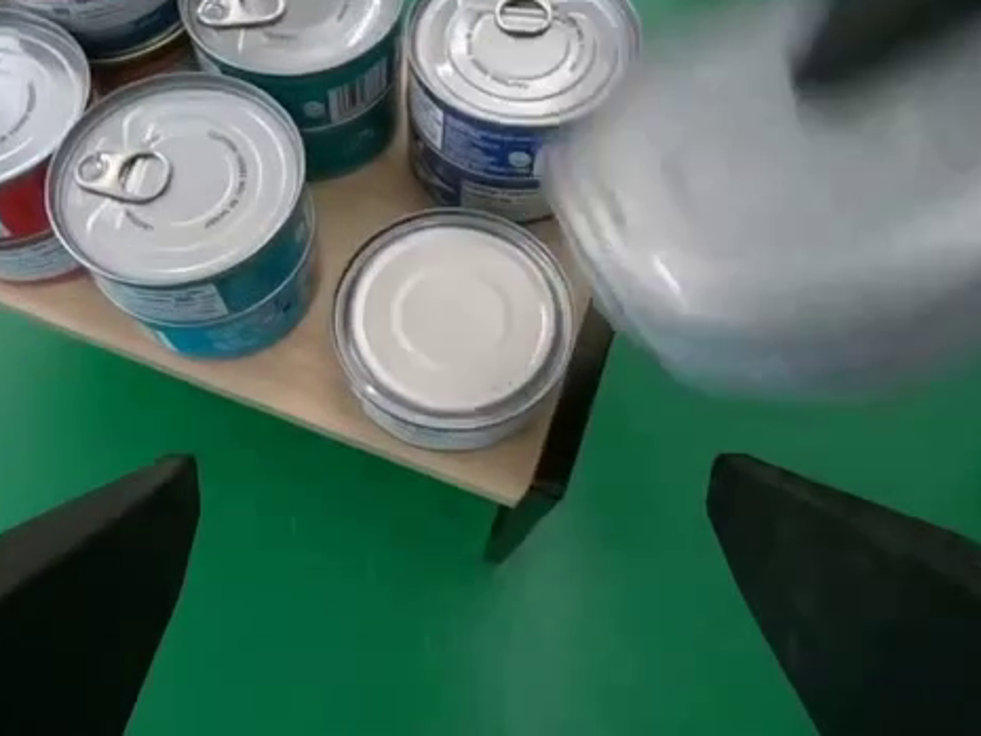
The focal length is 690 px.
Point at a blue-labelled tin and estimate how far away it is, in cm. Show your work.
Pixel: (228, 338)
Edge pixels: (175, 350), (318, 281)
Size in the image = √((318 - 175)² + (350 - 281)²) = 159 px
Physical size ≈ 6.0 cm
Depth = focal length × physical size / size in the image = 690 × 6.0 / 159 = 26.0 cm
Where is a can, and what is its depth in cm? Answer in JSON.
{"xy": [524, 41], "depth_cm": 24.9}
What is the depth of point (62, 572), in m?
0.070
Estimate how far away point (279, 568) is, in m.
0.380
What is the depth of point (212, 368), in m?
0.270
